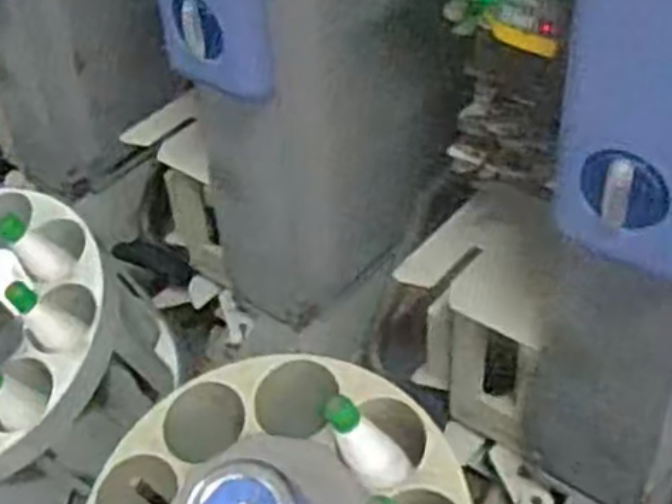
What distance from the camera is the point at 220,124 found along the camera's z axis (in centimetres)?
77.6

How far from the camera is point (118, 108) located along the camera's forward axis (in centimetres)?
103.3

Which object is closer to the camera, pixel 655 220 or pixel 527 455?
pixel 655 220

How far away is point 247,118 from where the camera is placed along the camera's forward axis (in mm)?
746

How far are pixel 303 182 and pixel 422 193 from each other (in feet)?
0.50

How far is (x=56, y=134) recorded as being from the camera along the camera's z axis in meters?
1.00

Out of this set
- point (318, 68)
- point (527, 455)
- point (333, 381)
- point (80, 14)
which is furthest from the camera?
point (80, 14)

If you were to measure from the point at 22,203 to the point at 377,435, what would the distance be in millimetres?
377

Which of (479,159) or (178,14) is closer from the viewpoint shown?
(178,14)

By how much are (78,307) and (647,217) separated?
41.8cm

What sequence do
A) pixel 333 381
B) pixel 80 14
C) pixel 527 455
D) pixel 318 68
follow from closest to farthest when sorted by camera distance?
pixel 333 381 → pixel 318 68 → pixel 527 455 → pixel 80 14

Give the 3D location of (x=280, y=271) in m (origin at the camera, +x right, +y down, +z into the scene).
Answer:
(-0.049, 0.017, 0.863)

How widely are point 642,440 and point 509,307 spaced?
133mm

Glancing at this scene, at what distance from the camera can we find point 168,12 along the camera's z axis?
2.264 feet

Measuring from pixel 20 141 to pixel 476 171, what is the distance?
0.53 meters

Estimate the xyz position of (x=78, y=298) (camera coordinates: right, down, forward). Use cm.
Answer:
(-19.6, 3.6, 73.6)

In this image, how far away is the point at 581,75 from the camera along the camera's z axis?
1.652 ft

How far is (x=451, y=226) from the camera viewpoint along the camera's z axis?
0.79 m

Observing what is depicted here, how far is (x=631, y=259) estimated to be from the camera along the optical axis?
0.56m

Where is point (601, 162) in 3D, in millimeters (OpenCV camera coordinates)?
(139, -47, 525)

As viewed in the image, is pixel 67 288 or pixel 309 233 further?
pixel 309 233

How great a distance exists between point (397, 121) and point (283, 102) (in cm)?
13.5

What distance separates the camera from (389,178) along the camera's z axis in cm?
86.3
